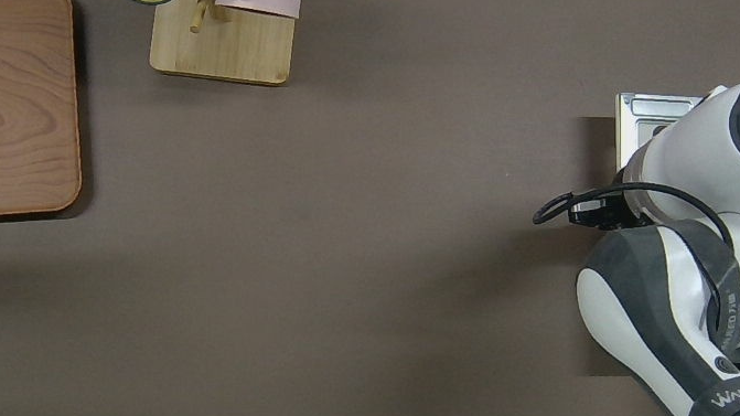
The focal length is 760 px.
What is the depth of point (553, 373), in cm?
84.4
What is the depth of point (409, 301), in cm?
84.9
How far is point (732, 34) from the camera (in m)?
0.880
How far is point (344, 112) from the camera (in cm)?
87.4
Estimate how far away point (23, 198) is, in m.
0.848
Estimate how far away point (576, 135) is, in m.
0.870
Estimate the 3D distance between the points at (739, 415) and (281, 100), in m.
0.578
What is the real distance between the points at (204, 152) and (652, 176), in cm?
46.7
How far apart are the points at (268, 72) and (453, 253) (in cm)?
29.4
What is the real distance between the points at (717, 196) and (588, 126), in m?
0.360
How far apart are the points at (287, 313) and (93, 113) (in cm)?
32.1
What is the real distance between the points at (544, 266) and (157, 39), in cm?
51.1
